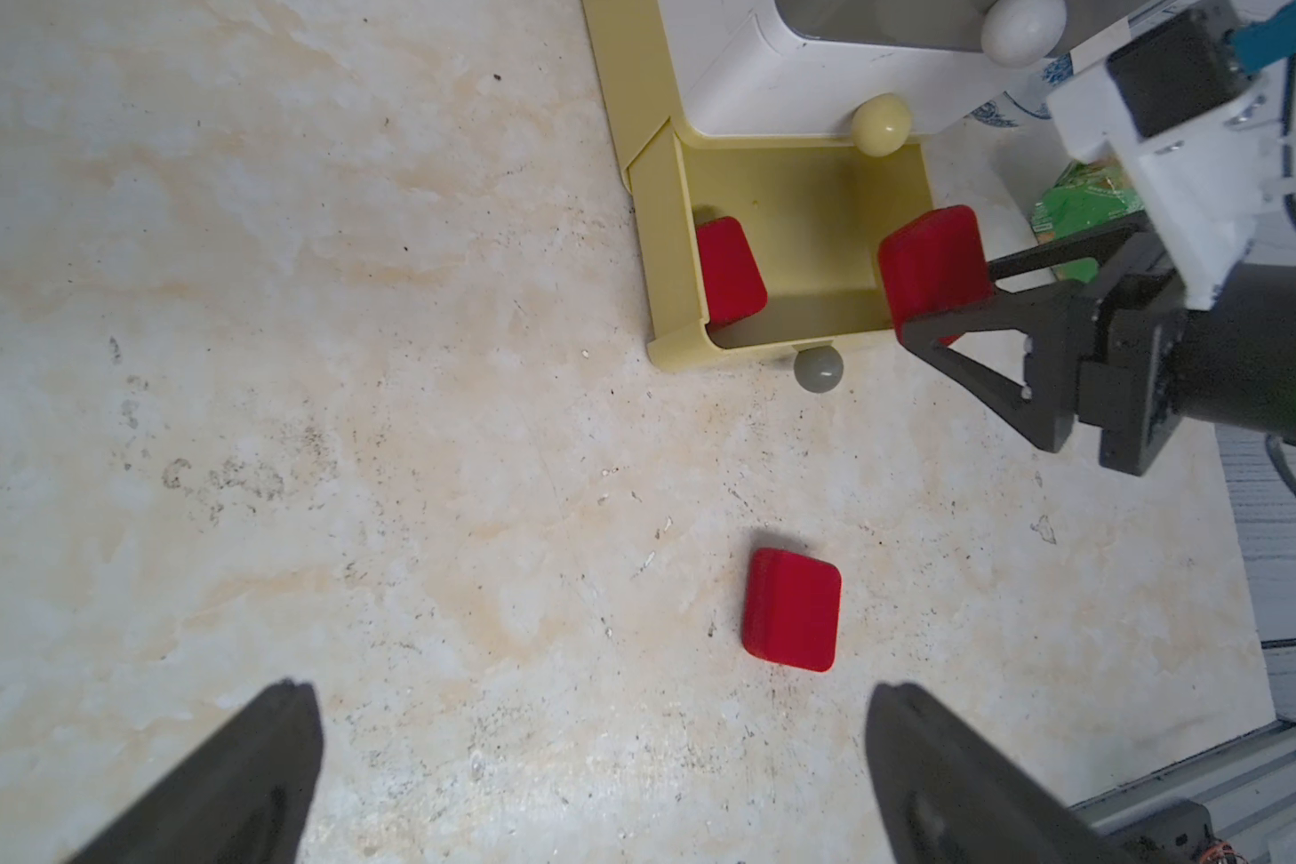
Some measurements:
- Which way, left or right, should the white knob at pixel (1026,17) be pushed, as seen from the camera, to bring it to the middle of the picture?
= left
- Suppose the arm on whichever side of the frame is closer handles the white knob at pixel (1026,17). Is that the left-side arm?
= no
